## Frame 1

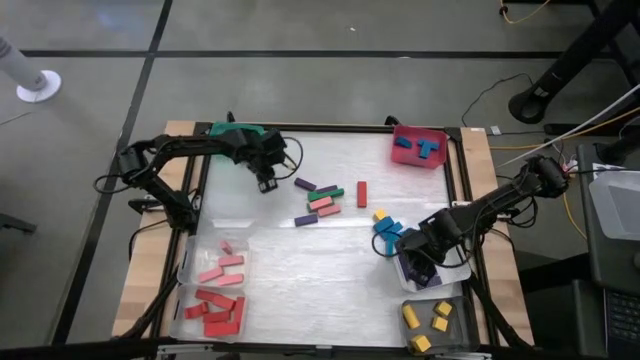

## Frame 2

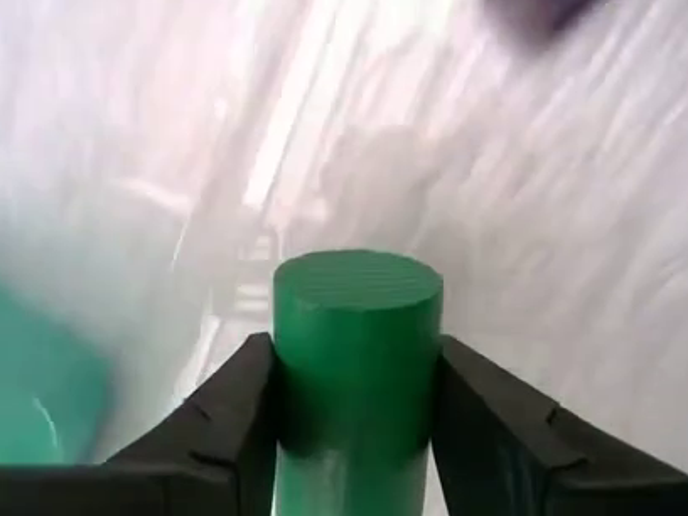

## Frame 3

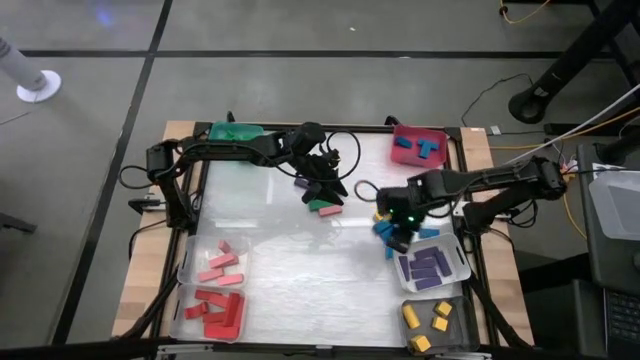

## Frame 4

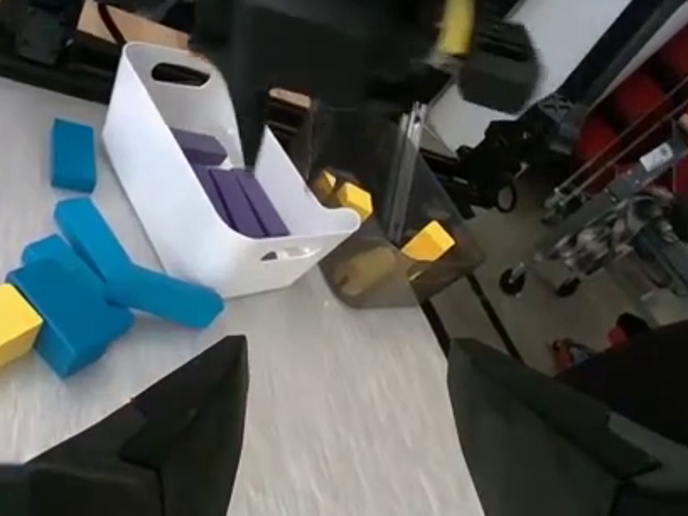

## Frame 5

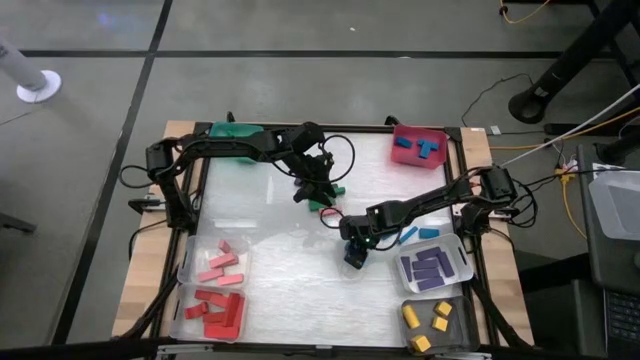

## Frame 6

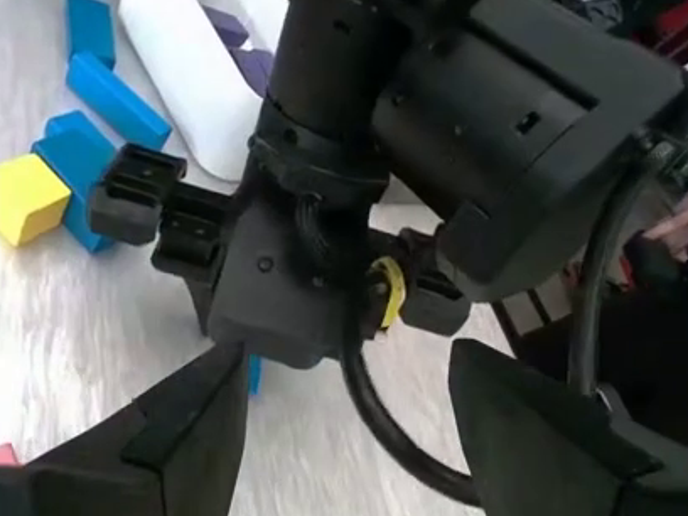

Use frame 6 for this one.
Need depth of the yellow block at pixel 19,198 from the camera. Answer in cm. Close to 25.4 centimeters.
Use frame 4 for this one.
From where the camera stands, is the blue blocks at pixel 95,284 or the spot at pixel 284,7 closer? The spot at pixel 284,7 is in front.
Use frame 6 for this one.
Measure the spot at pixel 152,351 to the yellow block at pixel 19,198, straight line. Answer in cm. About 10.3 centimeters apart.
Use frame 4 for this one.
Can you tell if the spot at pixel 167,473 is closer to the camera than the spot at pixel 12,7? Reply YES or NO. YES
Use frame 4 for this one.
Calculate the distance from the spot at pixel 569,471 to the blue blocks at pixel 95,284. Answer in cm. Somewhere around 30.7 centimeters.
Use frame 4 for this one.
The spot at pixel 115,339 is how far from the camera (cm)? 32.4 centimeters.
